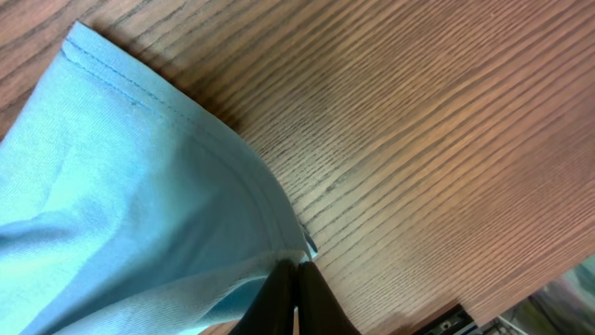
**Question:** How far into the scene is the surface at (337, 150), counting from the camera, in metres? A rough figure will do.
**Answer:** 0.19 m.

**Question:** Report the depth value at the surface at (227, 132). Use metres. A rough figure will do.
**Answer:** 0.16 m.

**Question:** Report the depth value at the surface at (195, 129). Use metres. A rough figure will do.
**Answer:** 0.16 m.

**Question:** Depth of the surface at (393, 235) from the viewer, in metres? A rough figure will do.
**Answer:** 0.23 m.

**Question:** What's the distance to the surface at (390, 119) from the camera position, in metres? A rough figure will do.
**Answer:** 0.19 m.

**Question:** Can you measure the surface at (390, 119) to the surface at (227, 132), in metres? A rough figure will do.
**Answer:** 0.10 m.

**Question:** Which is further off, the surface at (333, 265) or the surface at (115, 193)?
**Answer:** The surface at (333, 265).

